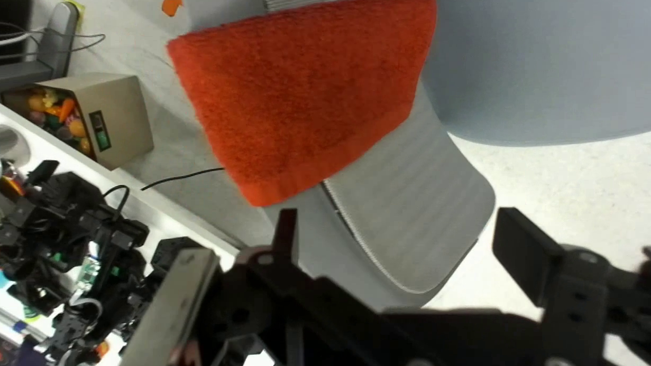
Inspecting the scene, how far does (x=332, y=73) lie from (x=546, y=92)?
0.470 m

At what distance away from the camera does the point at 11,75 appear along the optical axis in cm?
120.0

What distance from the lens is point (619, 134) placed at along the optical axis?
0.586 meters

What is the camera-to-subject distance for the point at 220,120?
239mm

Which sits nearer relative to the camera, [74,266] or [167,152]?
[74,266]

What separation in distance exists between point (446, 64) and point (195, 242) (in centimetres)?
55.0

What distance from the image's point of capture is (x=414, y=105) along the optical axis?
465mm

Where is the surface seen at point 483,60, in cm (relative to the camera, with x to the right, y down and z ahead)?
(24.7, -19.2, 60.5)

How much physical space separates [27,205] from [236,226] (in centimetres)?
86.0

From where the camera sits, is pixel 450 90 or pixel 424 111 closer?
pixel 424 111

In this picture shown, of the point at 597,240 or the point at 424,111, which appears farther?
the point at 597,240

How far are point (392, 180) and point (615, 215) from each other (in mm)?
1188

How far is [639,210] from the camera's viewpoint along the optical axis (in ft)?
3.844

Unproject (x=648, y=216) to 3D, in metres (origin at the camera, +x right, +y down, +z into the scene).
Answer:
(0.985, 0.103, 1.173)

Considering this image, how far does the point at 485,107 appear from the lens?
62.9 cm

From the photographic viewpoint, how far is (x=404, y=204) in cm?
36.1

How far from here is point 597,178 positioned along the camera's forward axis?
1.161 meters
